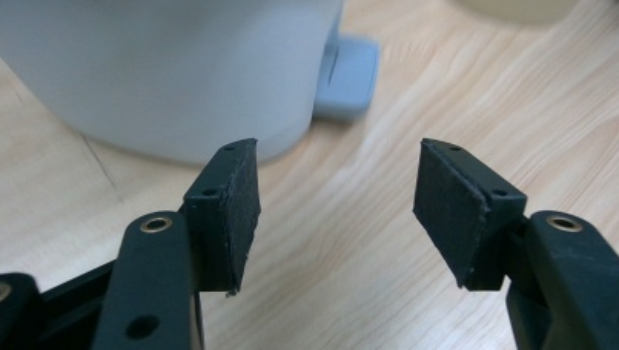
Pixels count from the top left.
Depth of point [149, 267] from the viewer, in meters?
Roughly 0.061 m.
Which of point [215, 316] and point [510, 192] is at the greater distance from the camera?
Point [215, 316].
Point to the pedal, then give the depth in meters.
[346, 75], 0.211 m
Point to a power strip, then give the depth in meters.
I can't see the power strip here.
